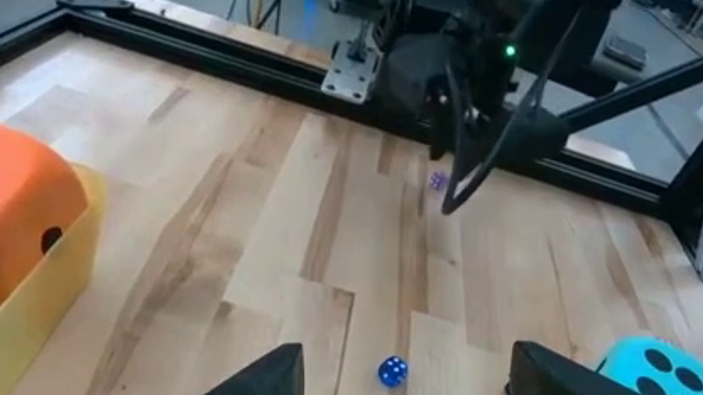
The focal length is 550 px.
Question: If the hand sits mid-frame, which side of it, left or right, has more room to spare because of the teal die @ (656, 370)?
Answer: left

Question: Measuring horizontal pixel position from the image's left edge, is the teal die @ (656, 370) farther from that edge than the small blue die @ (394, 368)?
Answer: yes

